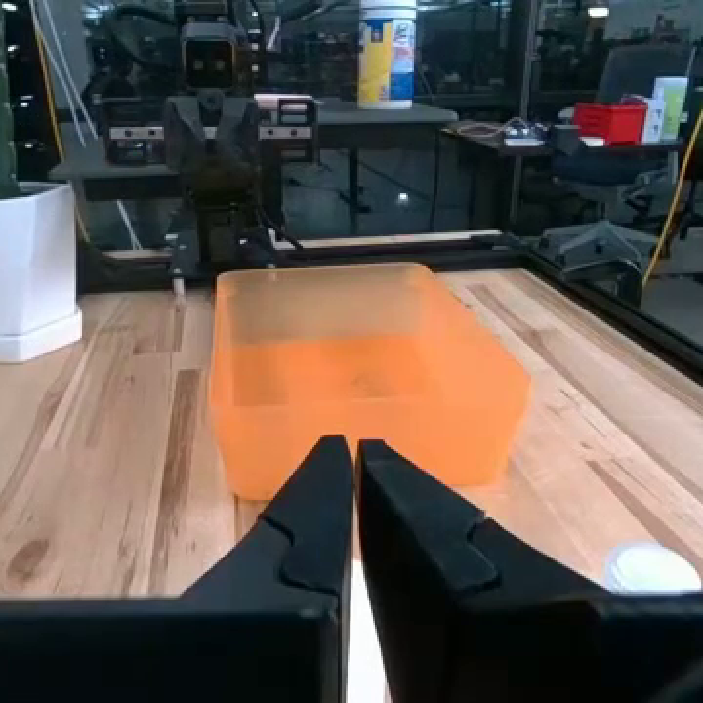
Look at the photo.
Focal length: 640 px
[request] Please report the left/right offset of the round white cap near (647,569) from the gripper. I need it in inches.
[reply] Around 4.7 in to the right.
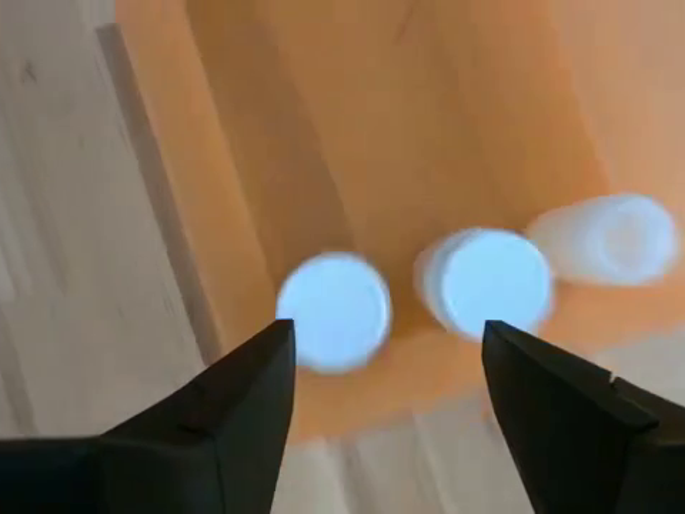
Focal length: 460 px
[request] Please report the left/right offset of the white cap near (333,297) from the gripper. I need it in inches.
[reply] Around 0.6 in to the left.
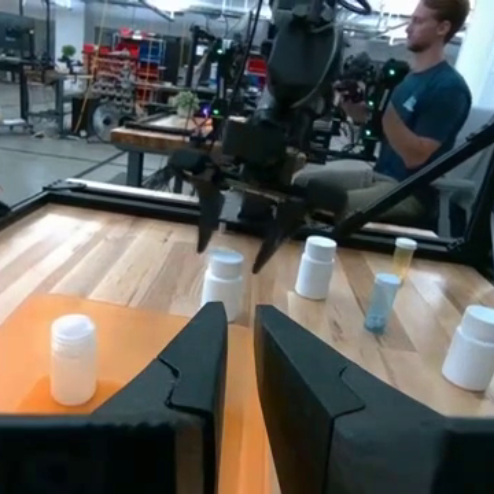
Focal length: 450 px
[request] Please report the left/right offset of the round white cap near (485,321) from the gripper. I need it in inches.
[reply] Around 9.3 in to the right.
